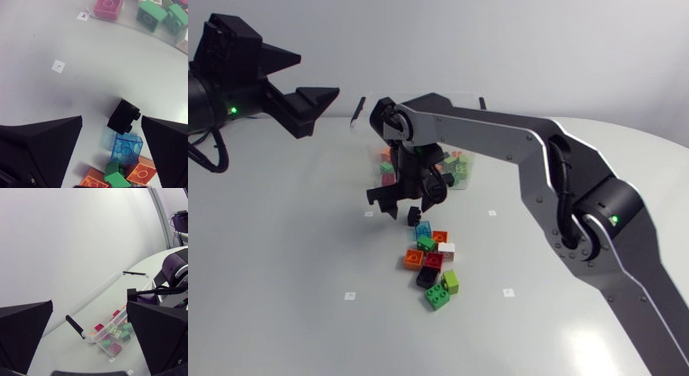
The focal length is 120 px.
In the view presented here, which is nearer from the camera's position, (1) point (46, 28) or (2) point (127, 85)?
(2) point (127, 85)

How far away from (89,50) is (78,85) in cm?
4.8

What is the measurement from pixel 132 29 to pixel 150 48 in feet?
0.120

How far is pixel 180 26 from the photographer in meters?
0.094

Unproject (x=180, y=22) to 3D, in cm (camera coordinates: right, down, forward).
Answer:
(9.5, -8.2, 9.0)

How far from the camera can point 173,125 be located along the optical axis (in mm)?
64

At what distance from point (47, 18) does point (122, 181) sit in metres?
0.268

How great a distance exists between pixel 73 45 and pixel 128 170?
18.7 centimetres

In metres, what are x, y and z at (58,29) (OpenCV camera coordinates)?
(-0.059, -0.099, 0.161)

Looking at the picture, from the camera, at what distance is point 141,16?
0.349 feet

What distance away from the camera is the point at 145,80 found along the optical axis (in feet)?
0.442

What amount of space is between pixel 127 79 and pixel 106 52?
0.044 metres

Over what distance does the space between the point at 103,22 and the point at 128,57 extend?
0.064 m

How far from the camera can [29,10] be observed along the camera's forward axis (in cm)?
18.1

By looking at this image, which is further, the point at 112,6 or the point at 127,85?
the point at 127,85

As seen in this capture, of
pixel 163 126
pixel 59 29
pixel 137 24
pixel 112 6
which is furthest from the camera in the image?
pixel 59 29

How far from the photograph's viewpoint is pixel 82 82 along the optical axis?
0.152m

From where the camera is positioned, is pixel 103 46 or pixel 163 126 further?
pixel 103 46

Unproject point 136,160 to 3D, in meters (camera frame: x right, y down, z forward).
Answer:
(0.045, 0.077, 0.116)

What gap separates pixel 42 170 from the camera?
54 millimetres

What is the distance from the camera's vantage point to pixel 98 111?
148 millimetres

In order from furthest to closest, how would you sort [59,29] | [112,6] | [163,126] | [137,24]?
1. [59,29]
2. [137,24]
3. [112,6]
4. [163,126]

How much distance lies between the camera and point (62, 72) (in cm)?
15.8
